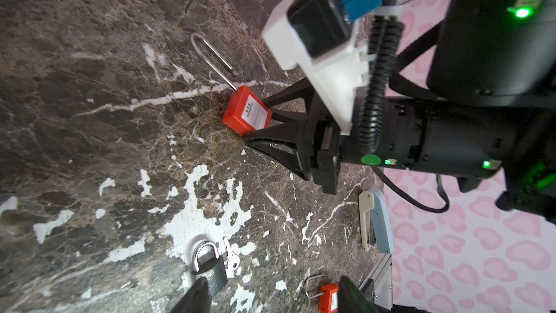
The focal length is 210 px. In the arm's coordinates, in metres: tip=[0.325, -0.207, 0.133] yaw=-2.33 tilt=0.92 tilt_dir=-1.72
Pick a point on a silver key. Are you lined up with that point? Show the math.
Silver key: at (233, 259)
Where the gripper would land if lowered vertically: (162, 234)
Error right in the picture ≈ 0.075 m
Error up in the picture ≈ -0.042 m
Picture right, in the arm's axes = (cos(yaw), sin(yaw)) = (cos(-2.33), sin(-2.33)) = (-0.688, -0.725)
Picture up, in the arm's axes = (-sin(yaw), cos(yaw)) = (0.725, -0.688)
Move = error right × picture right + error up × picture up = 0.075 × (-0.688, -0.725) + (-0.042) × (0.725, -0.688) = (-0.082, -0.025) m
New position = tip + move = (0.325, -0.207) + (-0.082, -0.025) = (0.243, -0.232) m
Length of the move = √((-0.082)² + (-0.025)²) = 0.086 m
Lined up (within 0.02 m)? 0.086 ≥ 0.02, so no
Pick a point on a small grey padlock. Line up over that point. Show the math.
Small grey padlock: at (210, 269)
Where the gripper would land if lowered vertically: (162, 234)
Error right in the picture ≈ 0.039 m
Error up in the picture ≈ -0.037 m
Picture right, in the arm's axes = (cos(yaw), sin(yaw)) = (cos(-2.33), sin(-2.33)) = (-0.688, -0.725)
Picture up, in the arm's axes = (-sin(yaw), cos(yaw)) = (0.725, -0.688)
Move = error right × picture right + error up × picture up = 0.039 × (-0.688, -0.725) + (-0.037) × (0.725, -0.688) = (-0.054, -0.003) m
New position = tip + move = (0.325, -0.207) + (-0.054, -0.003) = (0.271, -0.210) m
Length of the move = √((-0.054)² + (-0.003)²) = 0.054 m
Lined up before moving (within 0.02 m)? 0.054 ≥ 0.02, so no
